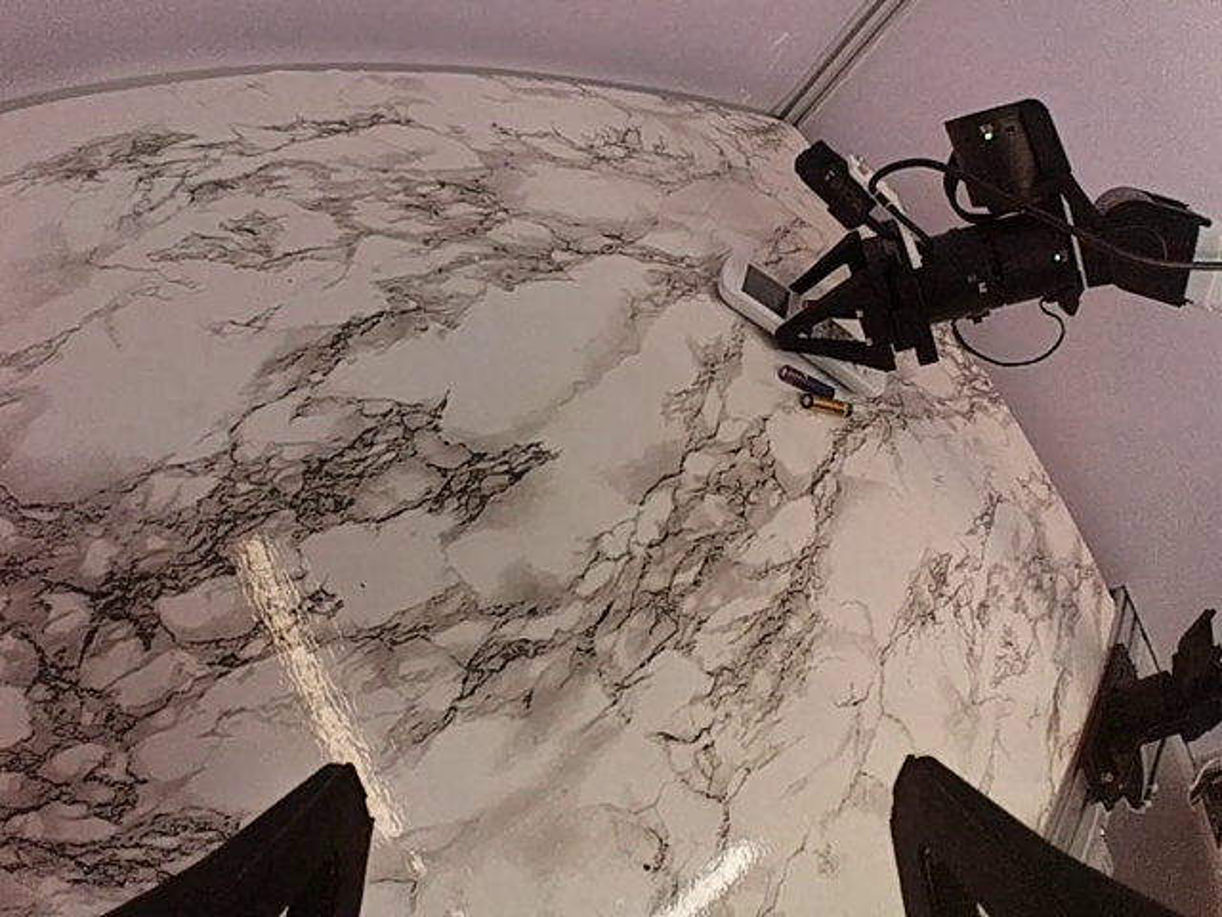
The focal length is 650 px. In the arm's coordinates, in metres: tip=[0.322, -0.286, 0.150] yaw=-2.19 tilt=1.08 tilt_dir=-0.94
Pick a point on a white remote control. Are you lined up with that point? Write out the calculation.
White remote control: at (749, 287)
Spot straight below the gripper: (432, 817)
Gap right in the picture ~ 0.169 m
Gap up in the picture ~ 0.337 m
Picture right, in the arm's axes = (cos(yaw), sin(yaw)) = (cos(-2.19), sin(-2.19)) = (-0.580, -0.814)
Picture up, in the arm's axes = (-sin(yaw), cos(yaw)) = (0.814, -0.580)
Move = gap right * picture right + gap up * picture up = 0.169 * (-0.580, -0.814) + 0.337 * (0.814, -0.580) = (0.176, -0.333) m
Target = tip + move = (0.322, -0.286) + (0.176, -0.333) = (0.498, -0.619) m
Distance to move = sqrt(0.176**2 + (-0.333)**2) = 0.377 m
Lined up (within 0.02 m)? 0.377 >= 0.02, so no
